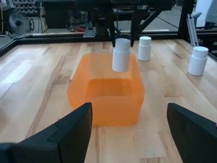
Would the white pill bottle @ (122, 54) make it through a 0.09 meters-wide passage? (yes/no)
Yes

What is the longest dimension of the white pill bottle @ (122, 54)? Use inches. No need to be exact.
~3 inches

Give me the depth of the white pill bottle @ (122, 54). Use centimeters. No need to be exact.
~36 centimeters

